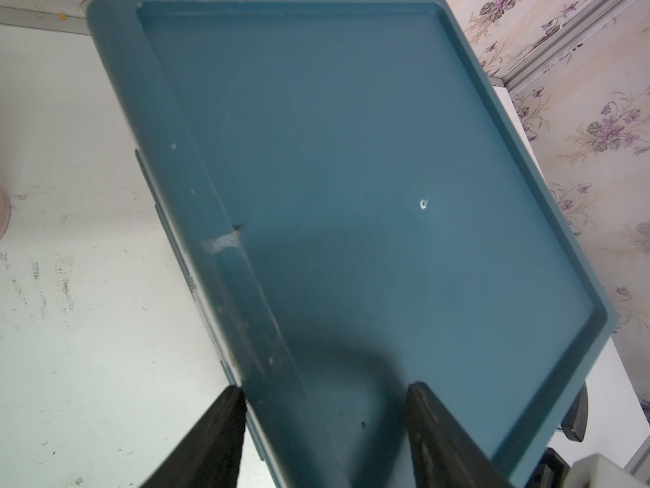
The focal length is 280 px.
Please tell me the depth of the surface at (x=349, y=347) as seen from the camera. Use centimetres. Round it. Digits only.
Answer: 9
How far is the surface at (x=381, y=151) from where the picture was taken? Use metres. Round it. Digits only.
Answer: 0.12
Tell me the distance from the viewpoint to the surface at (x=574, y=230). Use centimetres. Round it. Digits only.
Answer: 60
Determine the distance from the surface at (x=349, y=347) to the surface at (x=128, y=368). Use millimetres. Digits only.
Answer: 240
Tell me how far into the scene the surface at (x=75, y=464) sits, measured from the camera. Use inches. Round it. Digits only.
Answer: 8
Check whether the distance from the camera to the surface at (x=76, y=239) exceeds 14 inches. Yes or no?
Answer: No.
